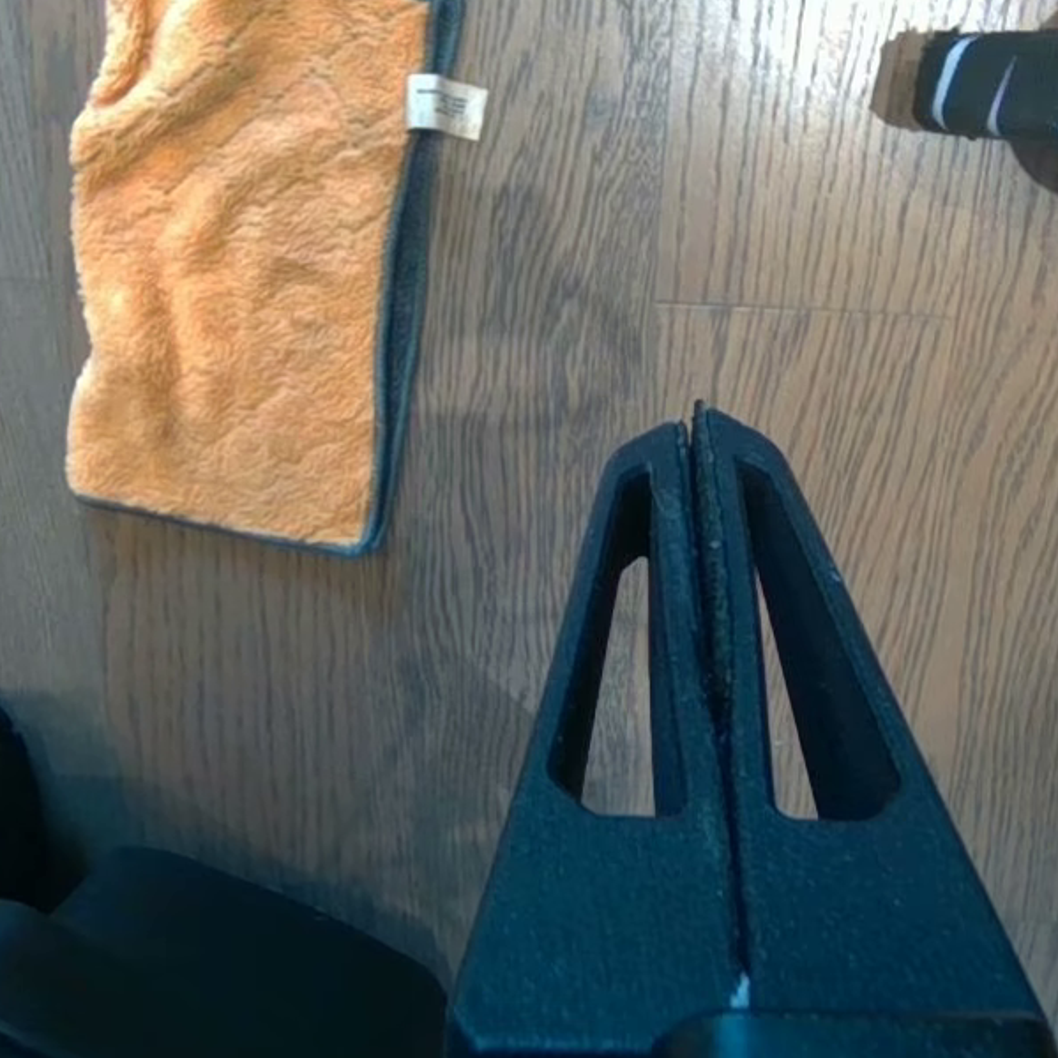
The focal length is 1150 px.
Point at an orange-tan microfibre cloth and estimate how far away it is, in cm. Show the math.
Location: (253, 166)
Endpoints: (73, 216), (423, 261)
Span in the image = sqrt((423 - 73)**2 + (261 - 216)**2) = 353 px
Real span ~ 13.9 cm
Depth = focal length * real span / span in the image = 1150 * 13.9 / 353 = 45.3 cm
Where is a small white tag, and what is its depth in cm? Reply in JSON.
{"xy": [442, 101], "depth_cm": 43.6}
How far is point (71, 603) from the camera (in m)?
0.53
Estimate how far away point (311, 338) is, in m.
0.47
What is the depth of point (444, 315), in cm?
47.4
